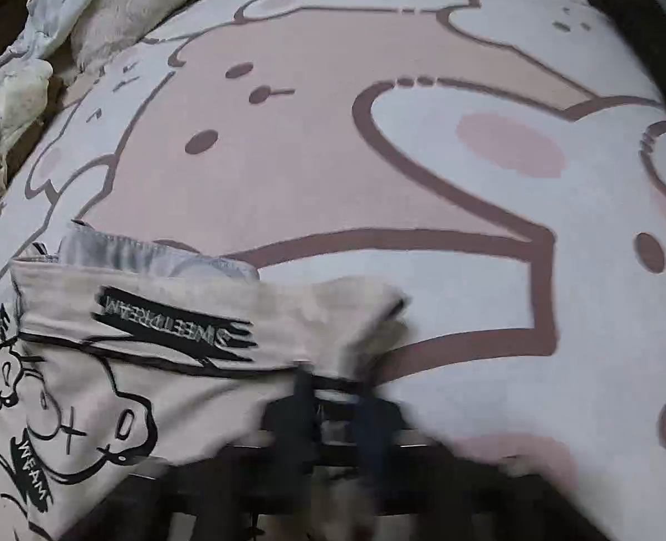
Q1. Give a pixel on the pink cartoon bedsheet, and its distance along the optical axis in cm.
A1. (329, 152), 17 centimetres

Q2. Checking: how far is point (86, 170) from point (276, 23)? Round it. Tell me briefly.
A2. About 22 centimetres, straight-line.

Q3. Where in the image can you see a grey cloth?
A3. (151, 253)

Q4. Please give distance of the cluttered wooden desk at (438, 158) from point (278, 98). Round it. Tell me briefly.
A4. This image doesn't seem to have a cluttered wooden desk in it.

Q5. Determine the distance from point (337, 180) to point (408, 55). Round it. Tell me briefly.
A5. It comes to 13 centimetres.

